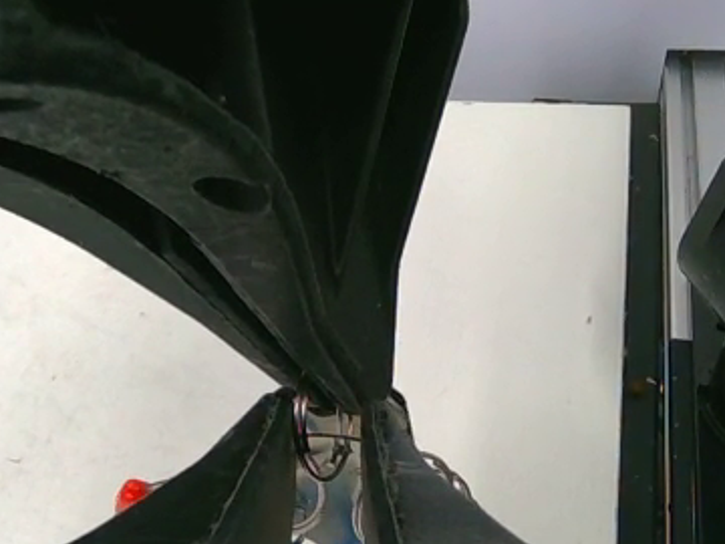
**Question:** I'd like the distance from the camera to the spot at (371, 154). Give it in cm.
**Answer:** 12.2 centimeters.

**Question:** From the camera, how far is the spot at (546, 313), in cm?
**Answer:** 44.7 centimeters.

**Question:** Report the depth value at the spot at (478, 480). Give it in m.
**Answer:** 0.382 meters.

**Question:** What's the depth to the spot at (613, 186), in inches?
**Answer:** 20.0 inches.

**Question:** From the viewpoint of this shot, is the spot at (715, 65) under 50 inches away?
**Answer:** Yes.

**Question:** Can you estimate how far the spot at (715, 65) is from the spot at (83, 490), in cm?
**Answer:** 50.3 centimeters.

